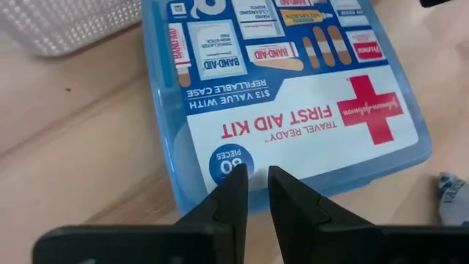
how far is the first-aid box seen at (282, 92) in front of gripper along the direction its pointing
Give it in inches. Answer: Roughly 1.1 inches.
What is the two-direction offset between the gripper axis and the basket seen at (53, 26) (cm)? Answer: In the tool frame, pointing the fingers straight at the basket seen at (53, 26) calls for a shift of 10.2 centimeters to the left and 6.6 centimeters up.
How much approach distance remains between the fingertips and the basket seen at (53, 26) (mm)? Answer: 32 millimeters in the pointing direction.
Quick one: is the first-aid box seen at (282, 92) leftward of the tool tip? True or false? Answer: false
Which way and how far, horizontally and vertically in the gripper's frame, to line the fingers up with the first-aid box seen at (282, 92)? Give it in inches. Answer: The gripper should go 0.5 inches to the right and 1.3 inches up.
